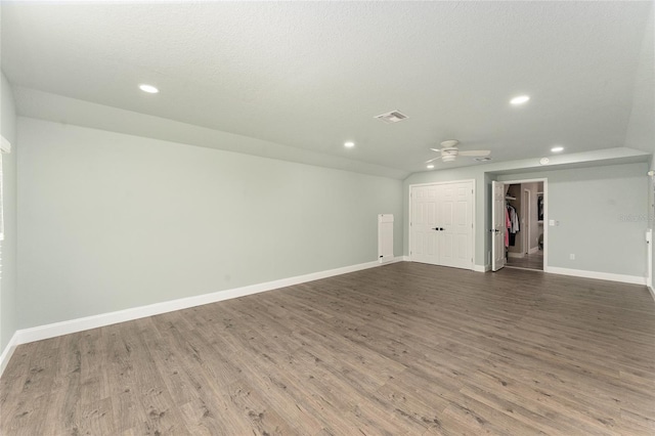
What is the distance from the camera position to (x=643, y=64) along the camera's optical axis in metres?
2.10

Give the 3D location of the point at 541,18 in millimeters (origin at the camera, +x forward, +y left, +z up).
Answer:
(1636, -1324, 1230)

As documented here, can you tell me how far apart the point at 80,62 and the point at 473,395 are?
13.4 ft

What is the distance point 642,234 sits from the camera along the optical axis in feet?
16.7

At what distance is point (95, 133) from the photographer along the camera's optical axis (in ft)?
10.9

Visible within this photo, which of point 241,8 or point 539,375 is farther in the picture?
point 539,375

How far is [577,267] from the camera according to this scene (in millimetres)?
5801

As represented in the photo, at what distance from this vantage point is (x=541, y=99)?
2787mm

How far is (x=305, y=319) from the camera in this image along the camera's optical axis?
139 inches

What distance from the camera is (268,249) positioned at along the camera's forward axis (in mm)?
4992

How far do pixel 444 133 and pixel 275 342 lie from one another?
143 inches

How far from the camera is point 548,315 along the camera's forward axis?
3.60 meters

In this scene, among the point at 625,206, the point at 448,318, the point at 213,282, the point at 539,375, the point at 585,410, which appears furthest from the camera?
the point at 625,206

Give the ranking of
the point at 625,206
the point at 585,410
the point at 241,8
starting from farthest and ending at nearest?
the point at 625,206, the point at 585,410, the point at 241,8

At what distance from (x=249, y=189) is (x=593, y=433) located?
4722 millimetres

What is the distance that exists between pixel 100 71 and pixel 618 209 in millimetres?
8425

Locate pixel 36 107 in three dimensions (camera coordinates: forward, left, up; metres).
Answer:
(2.81, 3.09, 1.17)

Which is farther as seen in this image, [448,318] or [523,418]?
[448,318]

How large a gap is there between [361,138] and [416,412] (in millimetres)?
3592

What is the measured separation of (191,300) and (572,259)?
304 inches

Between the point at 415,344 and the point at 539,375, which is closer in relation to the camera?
the point at 539,375

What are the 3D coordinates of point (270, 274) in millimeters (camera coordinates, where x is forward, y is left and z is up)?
(5012, 1075, -1075)

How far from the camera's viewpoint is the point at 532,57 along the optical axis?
204 centimetres
